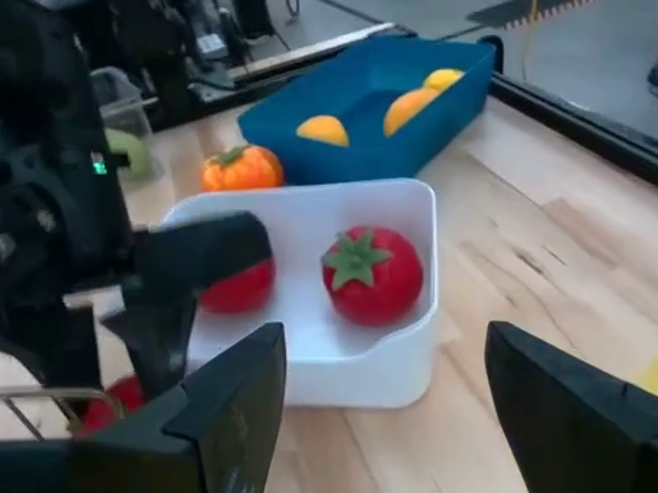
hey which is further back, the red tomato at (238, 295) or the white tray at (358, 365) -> red tomato
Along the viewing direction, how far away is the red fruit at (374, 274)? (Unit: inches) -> 11.6
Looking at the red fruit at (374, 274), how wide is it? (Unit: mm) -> 63
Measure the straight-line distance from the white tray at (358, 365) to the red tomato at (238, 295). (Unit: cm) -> 11.7
